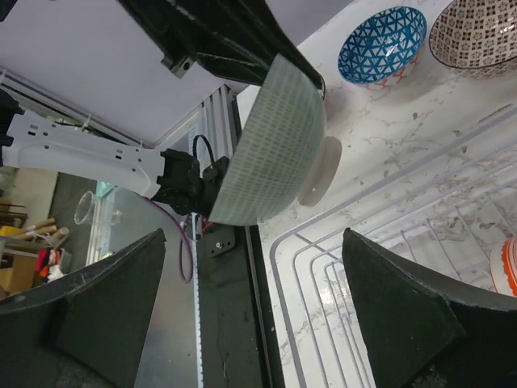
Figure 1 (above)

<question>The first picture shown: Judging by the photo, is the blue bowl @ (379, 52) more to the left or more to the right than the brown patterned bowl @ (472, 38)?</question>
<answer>left</answer>
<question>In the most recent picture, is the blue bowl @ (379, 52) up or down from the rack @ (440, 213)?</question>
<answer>up</answer>
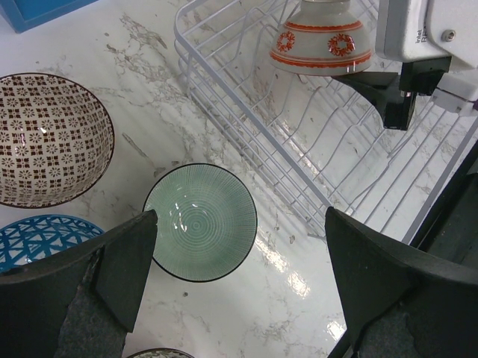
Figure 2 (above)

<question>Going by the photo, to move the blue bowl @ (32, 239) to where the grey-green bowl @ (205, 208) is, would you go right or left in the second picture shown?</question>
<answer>right</answer>
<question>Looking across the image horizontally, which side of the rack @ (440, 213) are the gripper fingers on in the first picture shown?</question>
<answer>left</answer>
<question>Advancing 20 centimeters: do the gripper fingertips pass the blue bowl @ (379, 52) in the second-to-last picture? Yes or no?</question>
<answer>no</answer>
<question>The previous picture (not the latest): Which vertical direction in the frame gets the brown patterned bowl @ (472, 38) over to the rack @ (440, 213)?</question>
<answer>down</answer>
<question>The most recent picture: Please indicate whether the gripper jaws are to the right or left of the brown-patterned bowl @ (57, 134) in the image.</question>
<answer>right</answer>
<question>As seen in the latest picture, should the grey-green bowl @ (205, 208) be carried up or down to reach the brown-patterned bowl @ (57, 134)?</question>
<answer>up</answer>
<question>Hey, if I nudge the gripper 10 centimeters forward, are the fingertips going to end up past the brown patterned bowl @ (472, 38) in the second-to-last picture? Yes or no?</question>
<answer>no</answer>
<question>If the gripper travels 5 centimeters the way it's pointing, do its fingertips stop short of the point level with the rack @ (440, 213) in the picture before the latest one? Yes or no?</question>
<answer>yes</answer>
